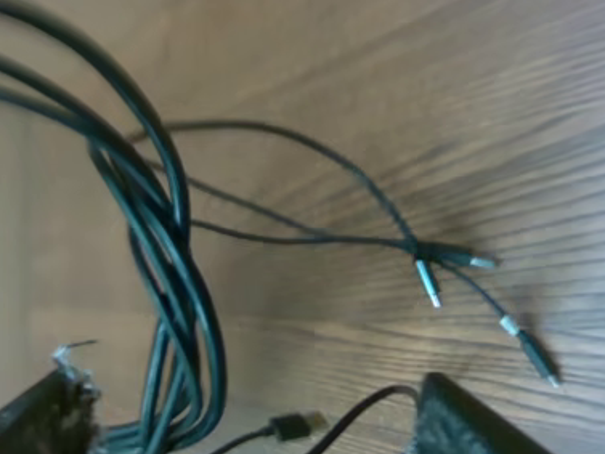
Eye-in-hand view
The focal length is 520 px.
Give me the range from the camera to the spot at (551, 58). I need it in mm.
309 mm

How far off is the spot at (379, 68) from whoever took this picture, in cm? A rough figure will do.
39 cm

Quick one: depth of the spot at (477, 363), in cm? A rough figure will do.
34 cm

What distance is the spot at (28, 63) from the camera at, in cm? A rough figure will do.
76 cm

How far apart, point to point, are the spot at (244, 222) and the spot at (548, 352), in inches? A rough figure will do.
11 in

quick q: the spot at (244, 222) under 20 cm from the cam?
nope

